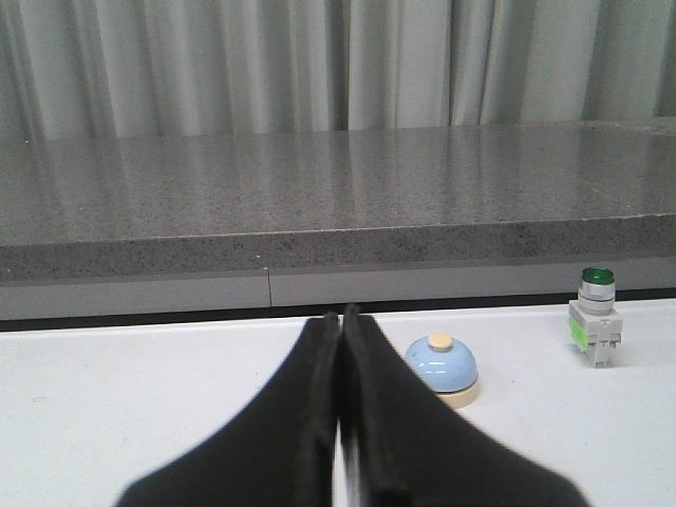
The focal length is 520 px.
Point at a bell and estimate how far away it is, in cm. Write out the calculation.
Location: (442, 369)
Edge pixels: (419, 338), (471, 389)
Apparent size = √((471 − 419)² + (389 − 338)²) = 73 px
Real size ≈ 5.6 cm
Distance = focal length × real size / apparent size = 520 × 5.6 / 73 = 39.9 cm
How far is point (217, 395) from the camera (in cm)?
43.1
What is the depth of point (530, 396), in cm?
41.5
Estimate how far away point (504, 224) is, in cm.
51.2
